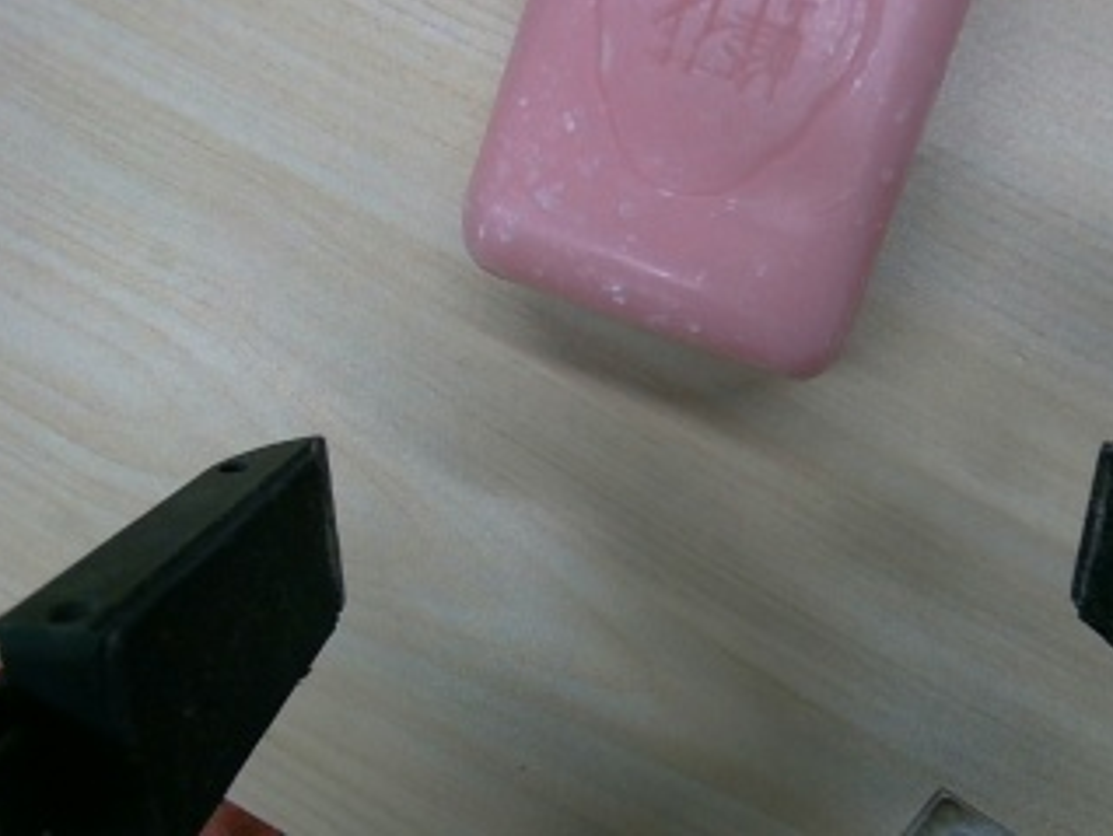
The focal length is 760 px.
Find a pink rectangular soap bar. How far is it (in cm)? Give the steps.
Position in the image: (715, 162)
Opposite edges: (503, 83), (891, 213)
Span in the image = √((891 - 503)² + (213 - 83)²) = 409 px
Actual span ≈ 5.0 cm
Depth = focal length · actual span / span in the image = 760 · 5.0 / 409 = 9.3 cm
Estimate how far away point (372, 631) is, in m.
0.133
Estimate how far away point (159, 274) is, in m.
0.130
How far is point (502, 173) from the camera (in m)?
0.093
